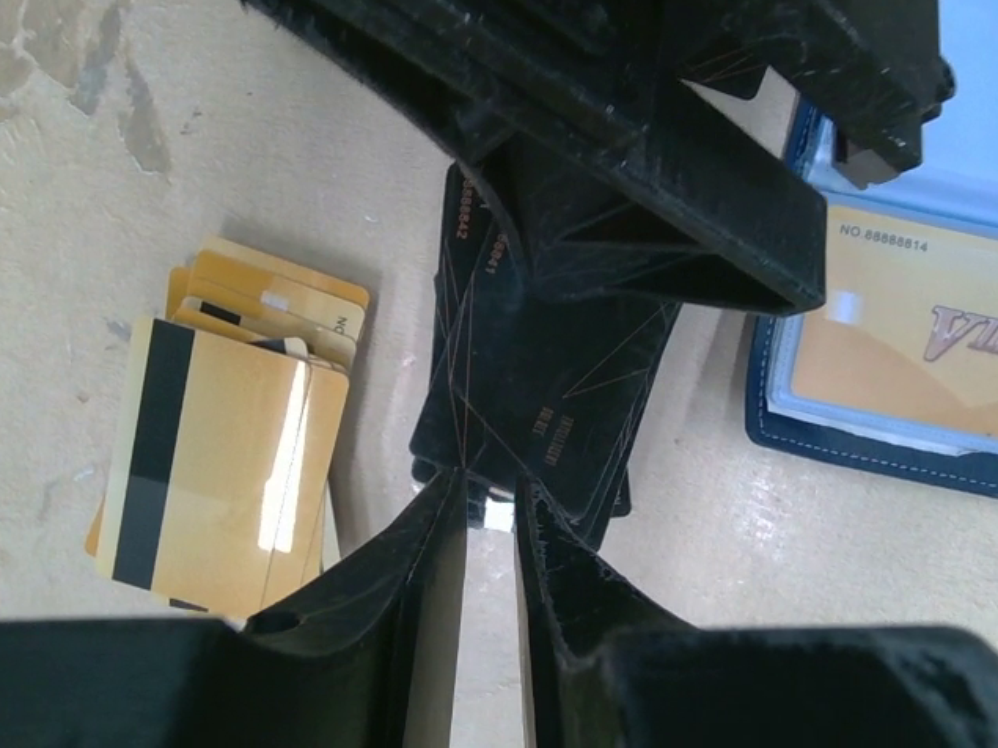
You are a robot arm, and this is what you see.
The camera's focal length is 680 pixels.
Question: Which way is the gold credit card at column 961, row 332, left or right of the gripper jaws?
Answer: right

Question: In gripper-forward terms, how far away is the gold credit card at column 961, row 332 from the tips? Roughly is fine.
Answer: Estimated 2 inches.

